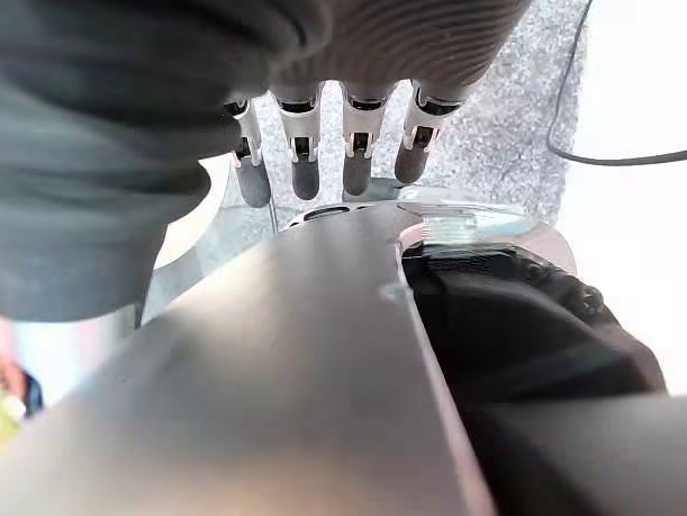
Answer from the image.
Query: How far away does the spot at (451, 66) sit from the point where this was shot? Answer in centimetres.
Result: 7.3 cm
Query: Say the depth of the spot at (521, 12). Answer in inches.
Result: 3.2 in
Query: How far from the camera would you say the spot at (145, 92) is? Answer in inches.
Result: 1.6 in
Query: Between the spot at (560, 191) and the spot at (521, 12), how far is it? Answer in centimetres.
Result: 69.5 cm
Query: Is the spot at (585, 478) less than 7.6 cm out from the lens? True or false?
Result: true
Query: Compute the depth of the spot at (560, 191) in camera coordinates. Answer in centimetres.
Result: 67.3 cm
